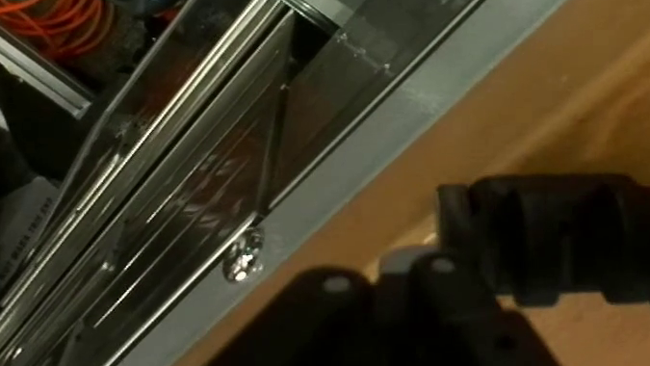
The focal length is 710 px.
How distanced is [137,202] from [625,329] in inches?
14.47

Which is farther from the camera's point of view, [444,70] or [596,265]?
[444,70]

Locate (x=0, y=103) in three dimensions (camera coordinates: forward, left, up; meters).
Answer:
(1.295, 0.547, 0.139)

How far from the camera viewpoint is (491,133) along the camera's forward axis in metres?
0.166

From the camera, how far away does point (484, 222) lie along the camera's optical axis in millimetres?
150

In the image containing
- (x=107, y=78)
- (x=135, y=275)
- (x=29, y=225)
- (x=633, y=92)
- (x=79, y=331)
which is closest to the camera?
(x=633, y=92)

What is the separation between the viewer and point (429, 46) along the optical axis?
0.225 m

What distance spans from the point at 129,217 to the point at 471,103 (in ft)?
1.130

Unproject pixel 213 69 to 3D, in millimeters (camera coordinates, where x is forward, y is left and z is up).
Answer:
(455, 69, 72)

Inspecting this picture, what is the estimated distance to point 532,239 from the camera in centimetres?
14.4

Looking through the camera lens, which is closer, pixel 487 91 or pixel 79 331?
pixel 487 91

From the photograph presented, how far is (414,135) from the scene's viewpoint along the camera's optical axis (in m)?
0.202

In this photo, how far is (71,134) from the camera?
50.02 inches

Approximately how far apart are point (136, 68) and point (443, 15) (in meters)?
0.911

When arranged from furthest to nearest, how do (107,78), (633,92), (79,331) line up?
1. (107,78)
2. (79,331)
3. (633,92)

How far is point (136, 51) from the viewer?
4.022ft

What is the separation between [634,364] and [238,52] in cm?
30.6

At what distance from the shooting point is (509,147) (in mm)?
157

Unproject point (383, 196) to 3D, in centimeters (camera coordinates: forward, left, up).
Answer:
(19.9, -1.7, -0.4)

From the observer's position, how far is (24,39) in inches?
46.59

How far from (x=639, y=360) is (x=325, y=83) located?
0.532ft

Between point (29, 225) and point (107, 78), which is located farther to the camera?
point (29, 225)

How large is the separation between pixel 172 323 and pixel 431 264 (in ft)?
0.642
